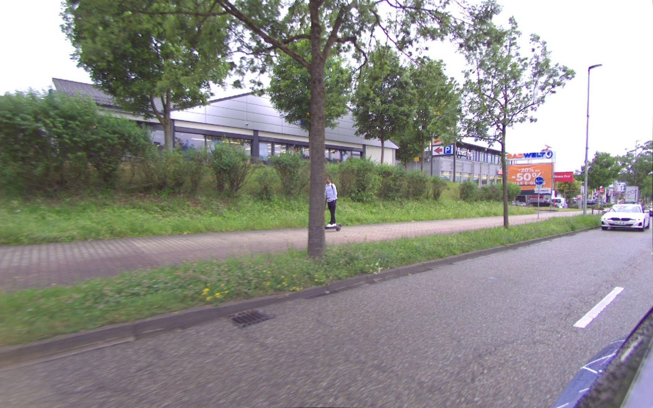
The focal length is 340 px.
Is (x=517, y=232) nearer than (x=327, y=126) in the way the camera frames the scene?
No

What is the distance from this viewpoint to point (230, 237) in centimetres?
1005

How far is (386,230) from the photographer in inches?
539

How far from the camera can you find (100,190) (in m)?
12.4

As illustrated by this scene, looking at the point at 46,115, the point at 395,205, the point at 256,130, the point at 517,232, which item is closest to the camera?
the point at 46,115

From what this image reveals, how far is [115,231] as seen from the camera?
31.4 ft

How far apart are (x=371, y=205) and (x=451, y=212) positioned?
540 centimetres

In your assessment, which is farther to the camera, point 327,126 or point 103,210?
point 103,210

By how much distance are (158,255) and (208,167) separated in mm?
7633

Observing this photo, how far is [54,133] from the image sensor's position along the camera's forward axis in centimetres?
1066

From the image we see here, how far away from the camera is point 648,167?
4441cm

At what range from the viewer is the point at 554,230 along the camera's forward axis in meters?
15.1

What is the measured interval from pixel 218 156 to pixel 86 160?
4735 mm

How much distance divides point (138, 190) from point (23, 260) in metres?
7.01

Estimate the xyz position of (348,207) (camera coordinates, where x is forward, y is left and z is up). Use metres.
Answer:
(18.98, -1.50, -0.41)

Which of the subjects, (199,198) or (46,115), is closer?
(46,115)

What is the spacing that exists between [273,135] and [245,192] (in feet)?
40.4

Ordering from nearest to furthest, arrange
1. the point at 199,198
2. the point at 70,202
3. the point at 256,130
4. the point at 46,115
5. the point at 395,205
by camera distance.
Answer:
the point at 46,115
the point at 70,202
the point at 199,198
the point at 395,205
the point at 256,130

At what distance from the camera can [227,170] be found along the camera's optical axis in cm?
1442

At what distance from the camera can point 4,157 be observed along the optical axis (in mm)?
10212

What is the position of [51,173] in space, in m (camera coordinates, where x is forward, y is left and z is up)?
(12.09, 9.70, 0.93)

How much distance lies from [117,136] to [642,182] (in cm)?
6960

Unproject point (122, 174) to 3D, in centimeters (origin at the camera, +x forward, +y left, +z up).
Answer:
(1409, 833, 104)
